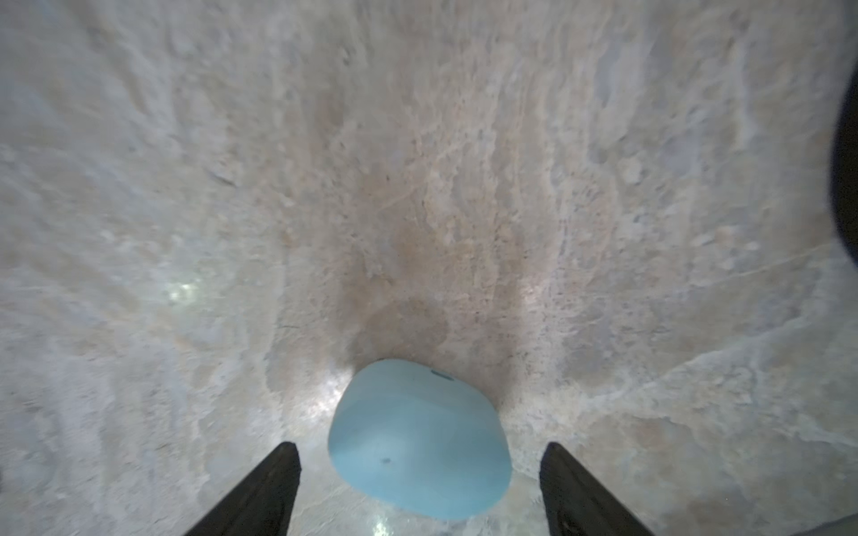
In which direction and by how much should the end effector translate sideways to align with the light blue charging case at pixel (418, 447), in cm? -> Roughly 0.3 centimetres right.
